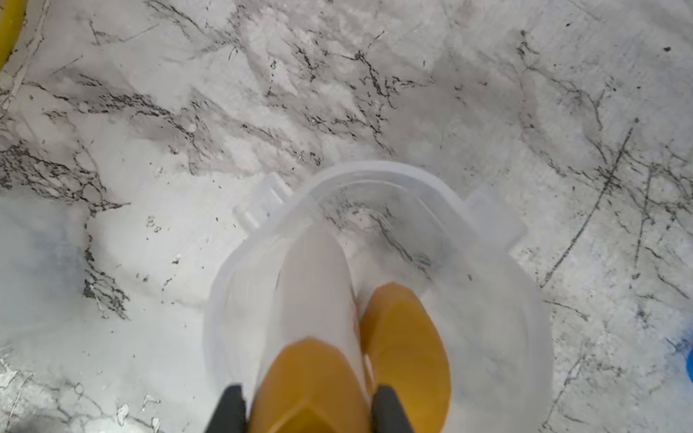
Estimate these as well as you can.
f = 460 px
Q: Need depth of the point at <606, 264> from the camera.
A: 25.8 cm.
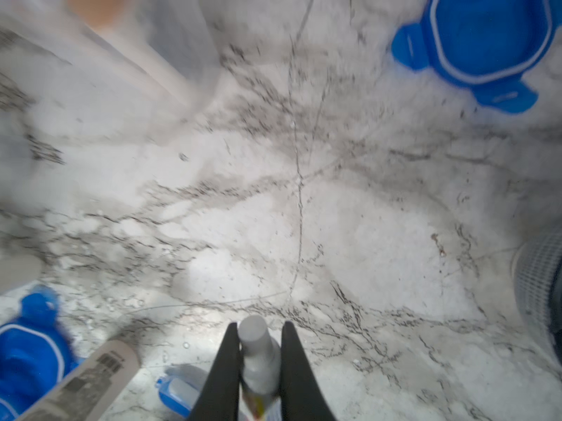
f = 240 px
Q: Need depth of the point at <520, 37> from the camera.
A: 18.3 cm.
